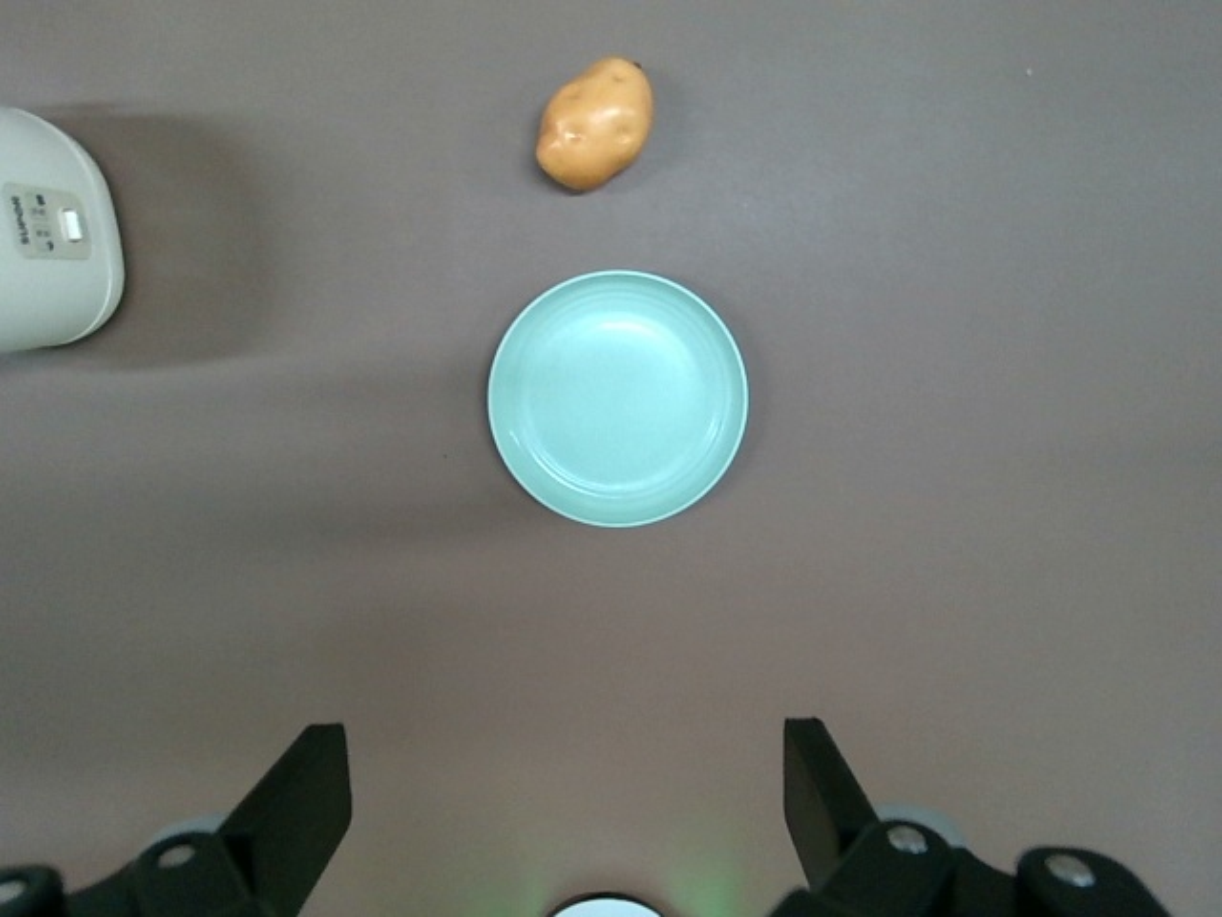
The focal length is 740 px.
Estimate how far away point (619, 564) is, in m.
0.606
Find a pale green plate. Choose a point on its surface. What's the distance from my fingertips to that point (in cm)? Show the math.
Where the fingertips would meet: pixel (573, 712), depth ~ 15.5 cm
Pale green plate: pixel (619, 400), depth ~ 56.4 cm
Ahead = object depth - fingertip depth = 56.4 - 15.5 = 40.9 cm
Right of the fingertips ~ 1.0 cm
Down from the fingertips ~ -9.9 cm
Distance = sqrt(ahead**2 + right**2 + down**2) = sqrt(40.9**2 + 1.0**2 + (-9.9)**2) = 42.1 cm
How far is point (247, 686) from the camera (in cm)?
62.7
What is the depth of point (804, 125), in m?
0.530
